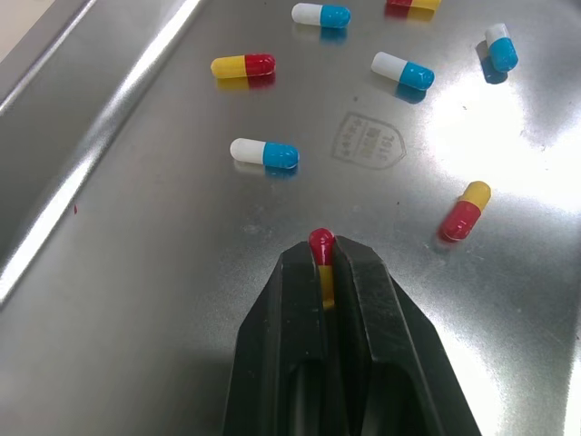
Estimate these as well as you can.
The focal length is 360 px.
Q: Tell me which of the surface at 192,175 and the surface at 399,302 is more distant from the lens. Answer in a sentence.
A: The surface at 192,175 is farther.
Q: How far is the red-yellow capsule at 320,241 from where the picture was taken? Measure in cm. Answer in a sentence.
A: Its depth is about 10.4cm.
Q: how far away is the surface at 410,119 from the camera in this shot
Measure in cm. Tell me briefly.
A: Estimated at 12.0cm.
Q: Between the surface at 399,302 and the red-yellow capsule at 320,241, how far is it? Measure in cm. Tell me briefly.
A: About 3.5cm, straight-line.
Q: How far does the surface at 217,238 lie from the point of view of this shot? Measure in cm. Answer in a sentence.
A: Its depth is about 10.6cm.
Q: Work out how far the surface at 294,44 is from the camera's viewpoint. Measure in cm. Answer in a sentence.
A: I'd say 13.5cm.
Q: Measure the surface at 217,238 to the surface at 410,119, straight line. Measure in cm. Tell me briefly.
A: Estimated: 7.5cm.
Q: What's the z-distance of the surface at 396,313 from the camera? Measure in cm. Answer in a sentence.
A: It's roughly 6.6cm from the lens.
